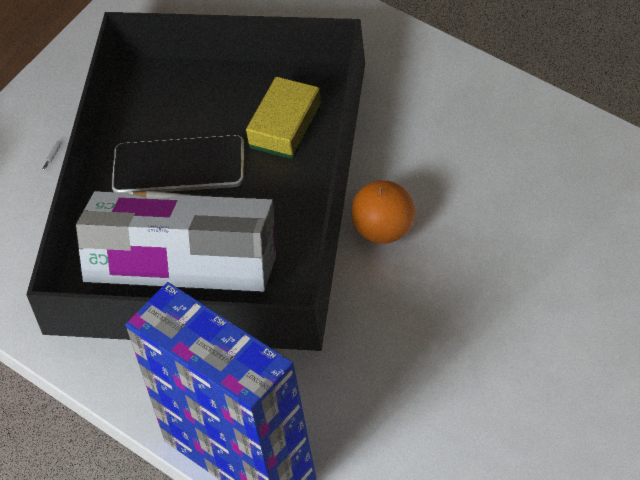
### For this photo, is the box seen at (220, 391) or the phone seen at (179, 164) closer to the camera?
the box

### what is distance of the sponge seen at (284, 117) to the camera
In centimeters, please. No need to be exact. Write numbers in words.
one hundred ninety-two centimetres

### How much further from the camera does the surface at (440, 28) appear to be than the surface at (116, 139) in centimeters? No need to be exact. Write numbers in words.
ninety-six centimetres

### What's the distance from my viewpoint to the surface at (343, 82) in centimeters? No need to be exact. Write numbers in words.
one hundred ninety-nine centimetres

### What's the depth to the surface at (295, 438) in centimeters? No need to be exact. Write numbers in words.
one hundred sixty centimetres

### I need to know: is the surface at (122, 450) nearer the camera than the surface at (198, 61) is?
no

